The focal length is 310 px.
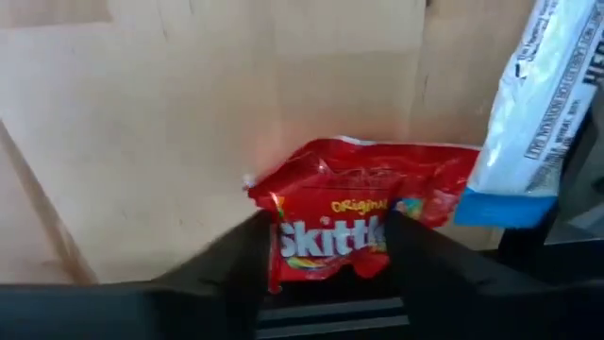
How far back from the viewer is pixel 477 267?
6.6 centimetres

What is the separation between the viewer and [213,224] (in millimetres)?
129

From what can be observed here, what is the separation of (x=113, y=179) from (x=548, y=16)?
15.0cm

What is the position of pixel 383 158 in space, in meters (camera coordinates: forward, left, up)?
(0.095, -0.025, 0.005)

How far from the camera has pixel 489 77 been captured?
10.7 cm

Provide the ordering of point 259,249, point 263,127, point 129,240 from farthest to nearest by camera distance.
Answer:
point 129,240
point 263,127
point 259,249

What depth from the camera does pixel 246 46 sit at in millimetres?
95

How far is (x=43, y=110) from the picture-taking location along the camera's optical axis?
0.10 meters

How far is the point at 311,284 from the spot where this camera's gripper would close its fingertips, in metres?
0.04

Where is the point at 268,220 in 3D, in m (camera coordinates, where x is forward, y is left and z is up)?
(0.095, 0.011, -0.015)

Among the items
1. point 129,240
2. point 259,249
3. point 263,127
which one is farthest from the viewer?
point 129,240

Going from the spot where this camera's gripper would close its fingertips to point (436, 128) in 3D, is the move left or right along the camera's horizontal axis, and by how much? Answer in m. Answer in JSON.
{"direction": "right", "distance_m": 0.040}

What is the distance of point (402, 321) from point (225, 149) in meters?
0.12

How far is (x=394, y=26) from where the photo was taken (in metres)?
0.10

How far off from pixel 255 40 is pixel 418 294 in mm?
87

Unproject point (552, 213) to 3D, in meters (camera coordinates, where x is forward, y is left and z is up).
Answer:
(0.115, -0.094, -0.016)

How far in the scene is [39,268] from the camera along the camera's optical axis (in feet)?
0.44

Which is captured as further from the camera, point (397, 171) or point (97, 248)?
point (97, 248)

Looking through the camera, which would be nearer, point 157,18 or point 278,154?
point 157,18

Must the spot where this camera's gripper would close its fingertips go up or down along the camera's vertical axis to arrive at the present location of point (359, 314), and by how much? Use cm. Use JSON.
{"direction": "down", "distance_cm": 4.9}

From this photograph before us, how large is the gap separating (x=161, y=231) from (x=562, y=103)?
0.15m

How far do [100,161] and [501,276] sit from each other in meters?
0.13

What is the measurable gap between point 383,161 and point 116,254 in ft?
0.40

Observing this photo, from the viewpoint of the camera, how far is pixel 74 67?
0.09 meters

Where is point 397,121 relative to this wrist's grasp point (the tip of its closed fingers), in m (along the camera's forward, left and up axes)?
(0.003, -0.025, 0.038)

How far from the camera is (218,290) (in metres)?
0.06
